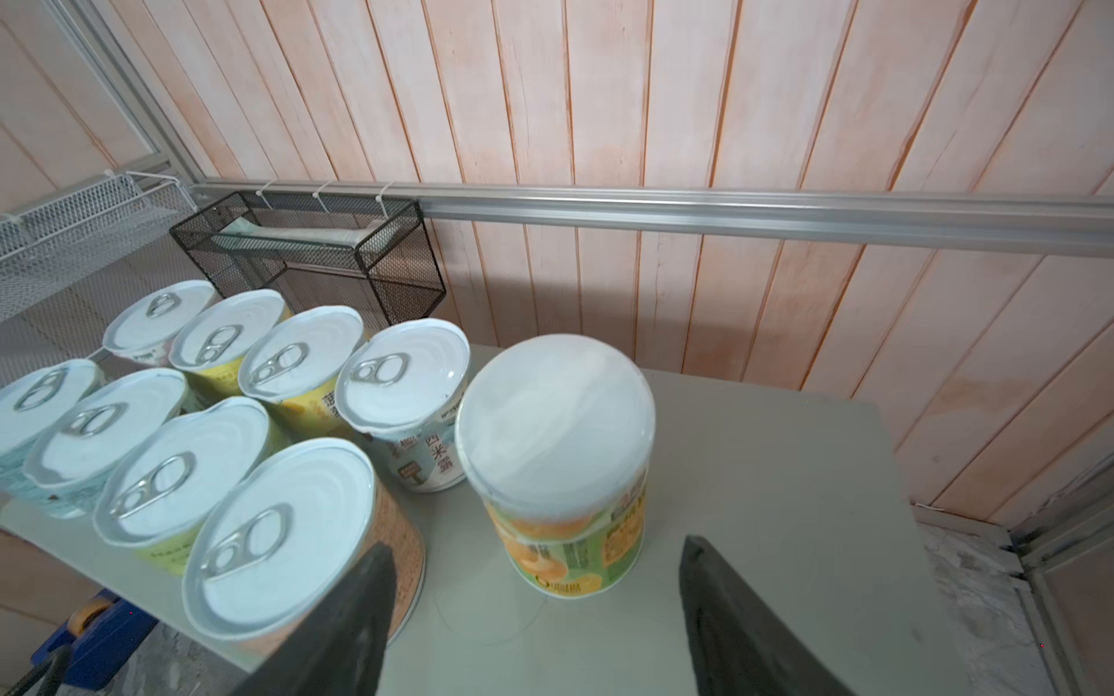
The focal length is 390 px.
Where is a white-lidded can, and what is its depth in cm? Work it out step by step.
Position in the image: (141, 332)
Edges: (128, 359), (186, 281)
Apparent span = √((186 − 128)² + (359 − 281)²) = 97 px
Physical span ≈ 7.6 cm
Distance = focal length × physical span ÷ apparent span = 390 × 7.6 ÷ 97 = 30.6 cm
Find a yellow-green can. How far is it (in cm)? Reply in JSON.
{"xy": [168, 484], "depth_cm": 18.3}
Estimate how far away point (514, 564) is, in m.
0.190
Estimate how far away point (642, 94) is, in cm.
35.7
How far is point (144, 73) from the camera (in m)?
0.551
